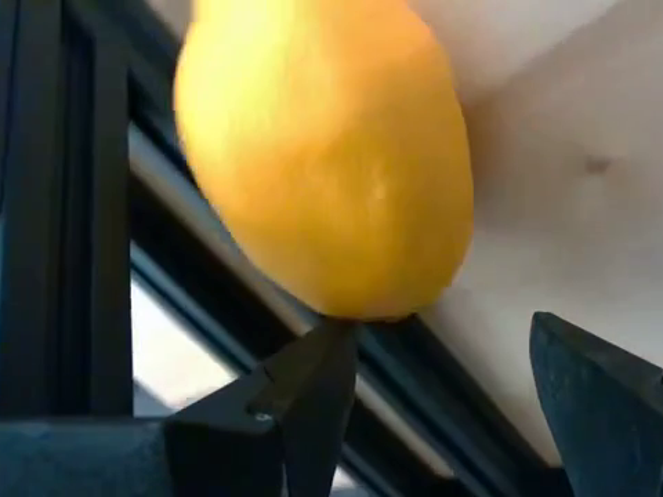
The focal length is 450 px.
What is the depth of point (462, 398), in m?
0.158
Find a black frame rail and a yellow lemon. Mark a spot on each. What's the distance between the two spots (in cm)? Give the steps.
Black frame rail: pixel (54, 209), depth ≈ 8.8 cm
Yellow lemon: pixel (323, 152), depth ≈ 8.2 cm
Gap across the image ≈ 5.5 cm
Depth gap = 8.8 - 8.2 = 0.6 cm
Straight-line distance = √(gap across the image² + depth gap²) = √(5.5² + 0.6²) = 5.5 cm
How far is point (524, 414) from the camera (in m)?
0.169
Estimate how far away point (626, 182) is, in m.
0.111
